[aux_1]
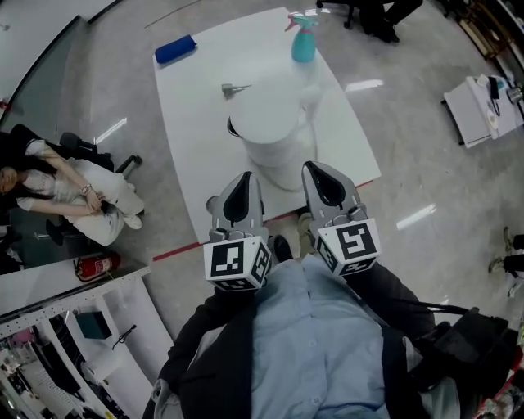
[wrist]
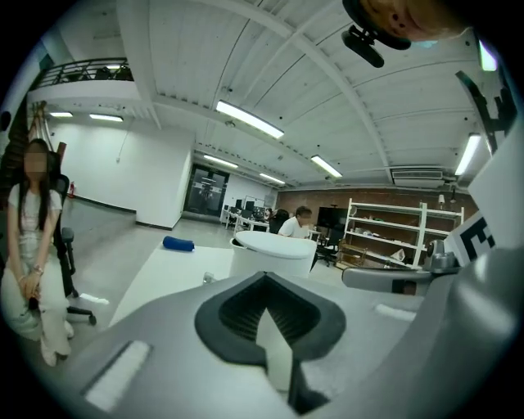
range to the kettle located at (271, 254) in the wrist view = 0.16 metres.
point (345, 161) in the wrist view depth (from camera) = 2.87 metres.
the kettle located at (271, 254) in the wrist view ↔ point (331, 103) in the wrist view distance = 2.29 metres.
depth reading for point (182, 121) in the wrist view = 2.35 metres.
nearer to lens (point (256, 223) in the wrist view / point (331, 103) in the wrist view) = Point (331, 103) in the wrist view.
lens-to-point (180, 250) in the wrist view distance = 0.57 metres.
